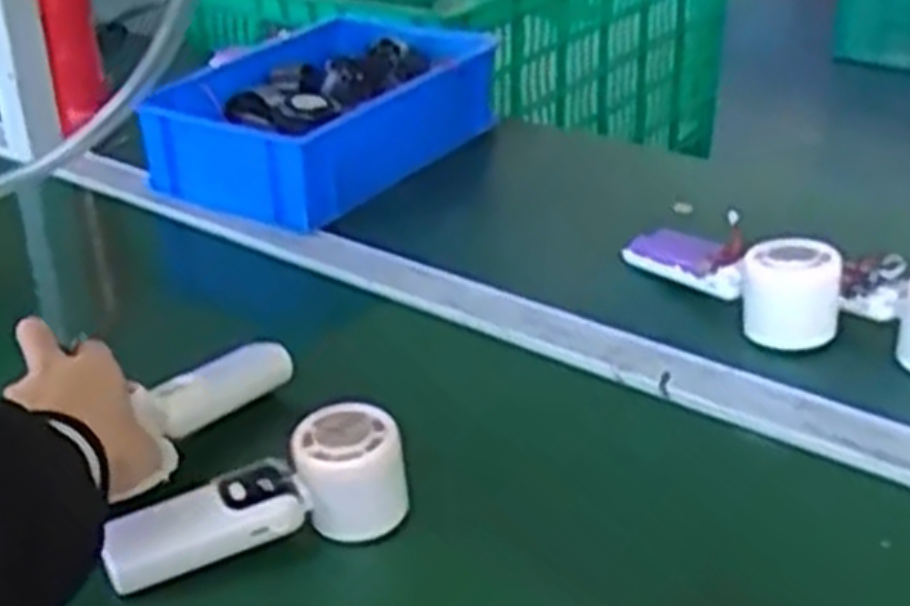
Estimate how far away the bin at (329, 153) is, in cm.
111.6
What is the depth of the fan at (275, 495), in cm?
65.7
